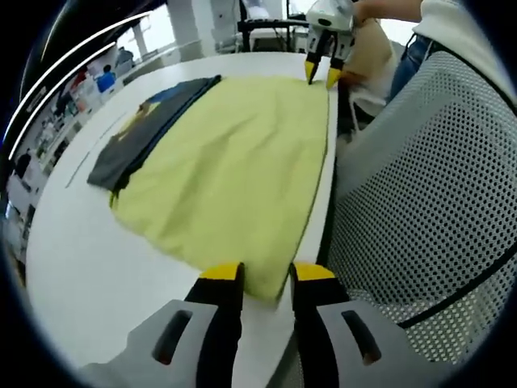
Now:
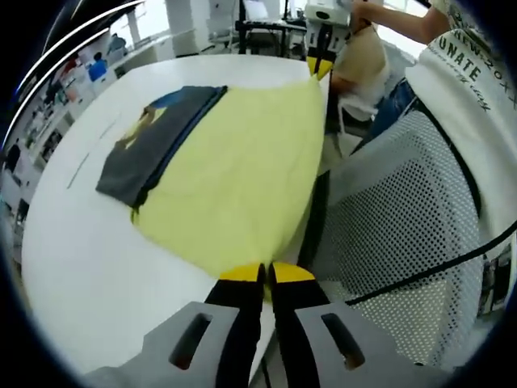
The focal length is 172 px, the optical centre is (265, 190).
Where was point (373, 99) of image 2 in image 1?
[383, 92]
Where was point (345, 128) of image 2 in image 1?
[359, 125]
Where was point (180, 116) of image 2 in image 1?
[173, 106]
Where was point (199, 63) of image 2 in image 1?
[201, 64]
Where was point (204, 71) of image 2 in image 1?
[205, 68]
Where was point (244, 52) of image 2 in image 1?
[247, 52]
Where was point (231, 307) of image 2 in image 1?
on the gripper
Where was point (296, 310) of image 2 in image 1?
on the gripper
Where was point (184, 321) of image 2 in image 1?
on the gripper
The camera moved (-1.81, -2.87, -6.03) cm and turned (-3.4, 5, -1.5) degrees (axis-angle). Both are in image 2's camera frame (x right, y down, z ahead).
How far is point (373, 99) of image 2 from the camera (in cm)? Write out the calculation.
In image 1: (383, 92)
Lens distortion: too large to triangulate
Depth ~ 65.6 cm
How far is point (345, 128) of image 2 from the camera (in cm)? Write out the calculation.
In image 1: (359, 125)
Lens distortion: too large to triangulate
Depth ~ 86.9 cm
